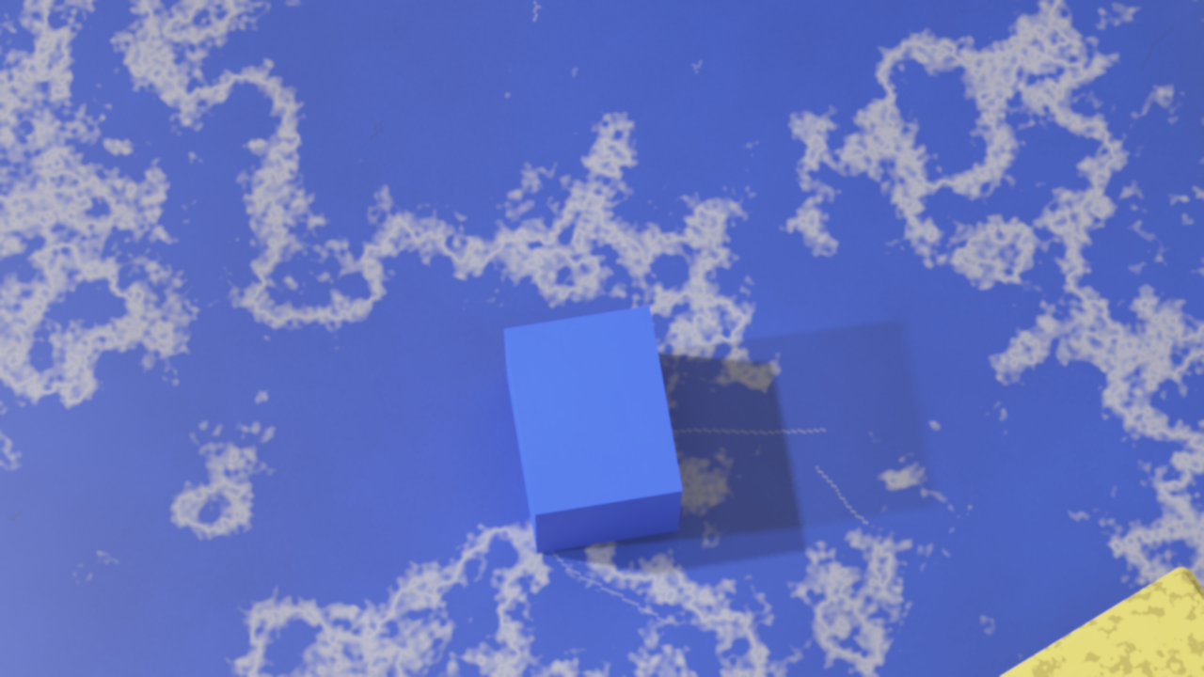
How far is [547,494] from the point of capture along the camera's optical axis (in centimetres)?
97.5

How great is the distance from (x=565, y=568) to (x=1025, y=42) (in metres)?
0.179

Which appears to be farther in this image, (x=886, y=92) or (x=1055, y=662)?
(x=886, y=92)

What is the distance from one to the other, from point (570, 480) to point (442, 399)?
0.062 m

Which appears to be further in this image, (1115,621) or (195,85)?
(195,85)

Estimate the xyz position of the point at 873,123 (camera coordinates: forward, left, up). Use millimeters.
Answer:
(1045, -68, 54)

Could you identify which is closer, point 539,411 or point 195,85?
point 539,411

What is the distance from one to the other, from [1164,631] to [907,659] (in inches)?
2.65

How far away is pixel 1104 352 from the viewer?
1030 millimetres

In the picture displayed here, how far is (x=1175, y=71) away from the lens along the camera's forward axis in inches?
41.30

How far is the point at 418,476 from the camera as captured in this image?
1021mm

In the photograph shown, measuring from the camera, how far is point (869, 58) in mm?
1050

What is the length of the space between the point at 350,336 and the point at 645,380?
0.287 ft

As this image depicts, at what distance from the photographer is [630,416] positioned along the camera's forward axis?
0.980 meters

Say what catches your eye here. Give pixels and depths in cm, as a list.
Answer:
- block [593, 429]: 97.9 cm

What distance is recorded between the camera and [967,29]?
105.2 centimetres

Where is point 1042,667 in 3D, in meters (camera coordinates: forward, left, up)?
(0.975, -0.104, -0.077)

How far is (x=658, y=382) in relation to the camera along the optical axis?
0.982 metres
